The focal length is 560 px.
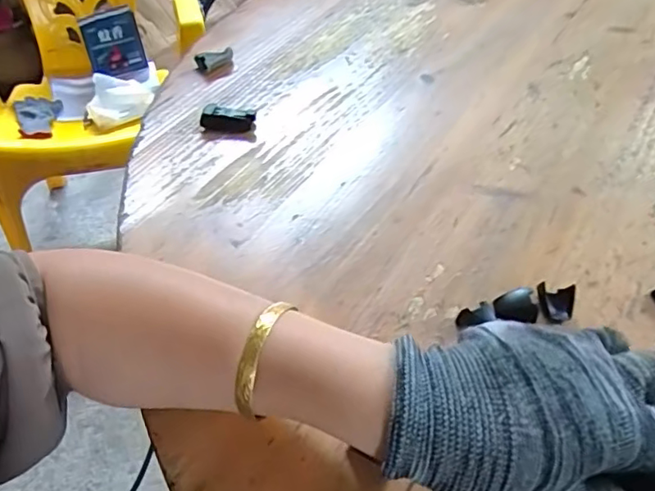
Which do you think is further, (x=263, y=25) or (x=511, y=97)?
(x=263, y=25)

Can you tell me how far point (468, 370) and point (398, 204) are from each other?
20.1 cm

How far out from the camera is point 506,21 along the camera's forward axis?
25.55 inches

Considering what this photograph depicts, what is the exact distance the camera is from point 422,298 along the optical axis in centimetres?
35.6

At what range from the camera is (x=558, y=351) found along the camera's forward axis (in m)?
0.238

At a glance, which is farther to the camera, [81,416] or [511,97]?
[81,416]

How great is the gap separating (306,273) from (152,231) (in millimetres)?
112

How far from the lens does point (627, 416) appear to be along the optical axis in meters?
0.220

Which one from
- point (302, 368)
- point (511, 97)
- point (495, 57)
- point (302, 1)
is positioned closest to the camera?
point (302, 368)

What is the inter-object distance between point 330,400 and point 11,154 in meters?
1.191

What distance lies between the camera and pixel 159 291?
26.5cm

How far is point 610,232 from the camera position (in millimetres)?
403

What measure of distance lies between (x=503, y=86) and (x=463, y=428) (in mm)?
402

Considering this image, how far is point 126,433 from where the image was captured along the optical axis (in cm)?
110.7

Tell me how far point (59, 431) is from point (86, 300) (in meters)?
0.071

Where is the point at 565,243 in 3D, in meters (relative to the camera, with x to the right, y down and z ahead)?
(0.153, -0.001, 0.394)

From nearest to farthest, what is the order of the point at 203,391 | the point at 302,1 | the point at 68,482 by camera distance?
1. the point at 203,391
2. the point at 302,1
3. the point at 68,482

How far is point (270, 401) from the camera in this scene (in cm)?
24.8

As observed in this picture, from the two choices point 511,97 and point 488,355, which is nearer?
point 488,355

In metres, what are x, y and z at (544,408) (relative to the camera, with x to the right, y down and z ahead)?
(0.079, 0.061, 0.219)

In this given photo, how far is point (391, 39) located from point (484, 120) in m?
0.168

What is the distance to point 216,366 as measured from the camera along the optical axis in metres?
0.255

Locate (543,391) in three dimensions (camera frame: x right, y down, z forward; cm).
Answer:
(8.0, 5.5, 22.4)
